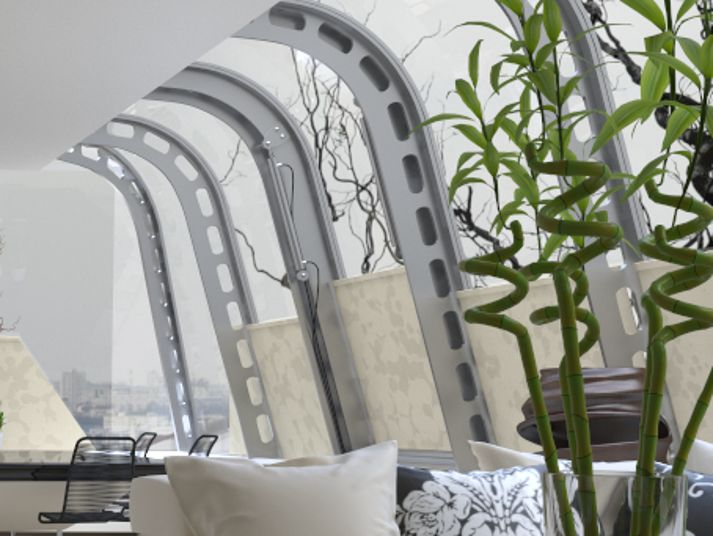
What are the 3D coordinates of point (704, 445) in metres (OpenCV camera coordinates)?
(1.01, 0.52, 4.20)

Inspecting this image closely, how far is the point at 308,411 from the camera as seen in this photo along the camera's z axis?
32.5 ft

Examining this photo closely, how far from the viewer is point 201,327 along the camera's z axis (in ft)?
38.0

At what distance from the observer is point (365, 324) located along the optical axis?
29.0 ft

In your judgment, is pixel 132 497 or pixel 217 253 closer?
pixel 132 497

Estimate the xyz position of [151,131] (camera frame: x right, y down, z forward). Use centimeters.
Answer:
(-153, -102, 1038)

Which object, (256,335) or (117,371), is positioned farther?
(117,371)

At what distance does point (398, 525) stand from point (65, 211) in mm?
8692

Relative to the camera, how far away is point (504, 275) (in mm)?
2091

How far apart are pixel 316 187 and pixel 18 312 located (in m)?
3.94

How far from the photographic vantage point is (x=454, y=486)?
358 cm

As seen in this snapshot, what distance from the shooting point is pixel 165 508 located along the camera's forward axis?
3.72m

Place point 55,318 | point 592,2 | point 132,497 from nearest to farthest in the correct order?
1. point 132,497
2. point 592,2
3. point 55,318

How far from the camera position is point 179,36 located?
6.90 meters

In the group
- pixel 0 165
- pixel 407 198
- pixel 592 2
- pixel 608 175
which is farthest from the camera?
pixel 0 165

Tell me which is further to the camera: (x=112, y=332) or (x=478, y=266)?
(x=112, y=332)

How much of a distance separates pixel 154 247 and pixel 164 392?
1.32m

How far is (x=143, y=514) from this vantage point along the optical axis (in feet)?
12.8

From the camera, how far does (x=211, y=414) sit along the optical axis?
1188cm

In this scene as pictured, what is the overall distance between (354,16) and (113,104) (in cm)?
166

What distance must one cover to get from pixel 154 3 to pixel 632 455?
9.56ft

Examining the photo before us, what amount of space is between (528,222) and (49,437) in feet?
20.6

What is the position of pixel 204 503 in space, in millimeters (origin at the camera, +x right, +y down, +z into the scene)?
(-374, 584, 3412)
